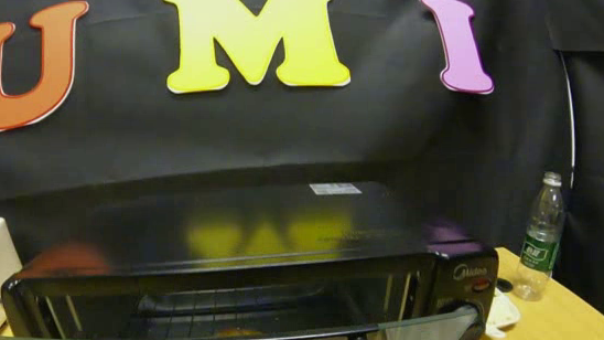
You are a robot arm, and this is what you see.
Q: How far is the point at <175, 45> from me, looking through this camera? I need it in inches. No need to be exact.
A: 21 inches
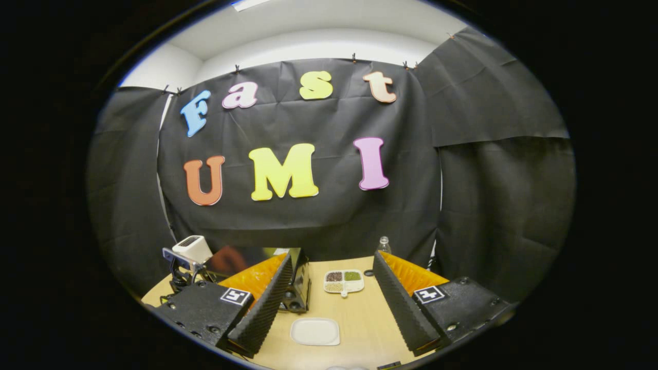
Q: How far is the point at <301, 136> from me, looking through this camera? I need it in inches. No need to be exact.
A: 32 inches
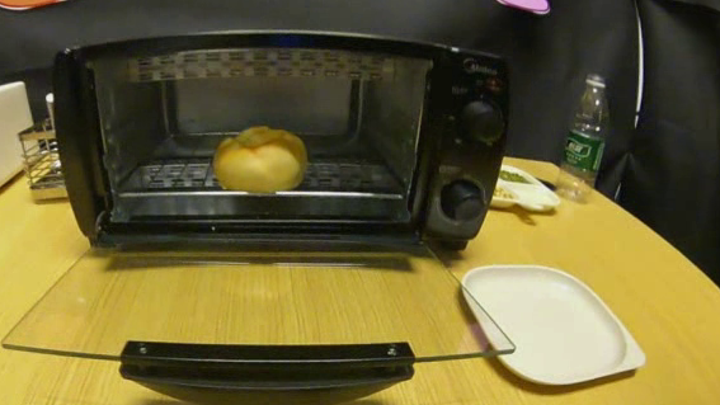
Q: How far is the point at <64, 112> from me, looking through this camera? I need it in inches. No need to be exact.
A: 9 inches
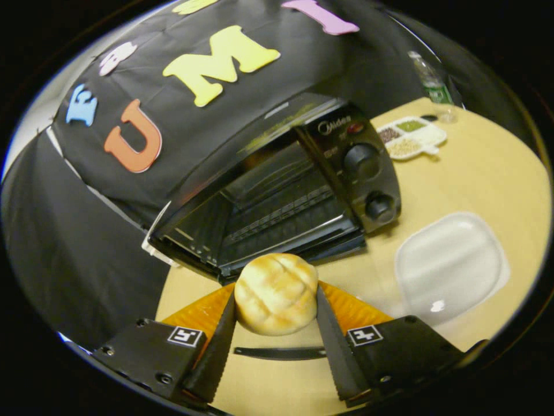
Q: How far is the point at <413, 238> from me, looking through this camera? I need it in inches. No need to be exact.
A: 8 inches
